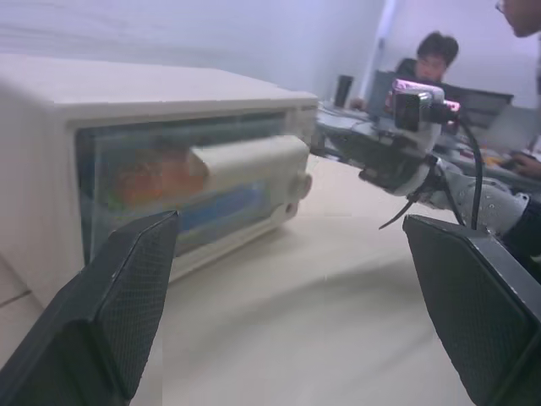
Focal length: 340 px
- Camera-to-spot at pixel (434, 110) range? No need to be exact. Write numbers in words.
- Three hundred twenty-five millimetres
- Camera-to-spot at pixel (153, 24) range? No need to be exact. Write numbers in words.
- Seven hundred twenty-three millimetres
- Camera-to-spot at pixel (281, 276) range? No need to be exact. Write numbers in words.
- Three hundred sixty-five millimetres
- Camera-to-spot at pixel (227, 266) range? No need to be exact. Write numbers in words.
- Three hundred sixty-two millimetres
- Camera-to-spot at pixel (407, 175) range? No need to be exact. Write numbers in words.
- Three hundred fifty-three millimetres
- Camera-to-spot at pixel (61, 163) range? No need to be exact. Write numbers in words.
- One hundred ninety-one millimetres
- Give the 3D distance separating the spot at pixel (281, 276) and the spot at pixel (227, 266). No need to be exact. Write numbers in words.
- Fifty-nine millimetres
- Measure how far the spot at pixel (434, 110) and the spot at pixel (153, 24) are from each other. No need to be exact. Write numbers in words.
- Six hundred fifty-one millimetres
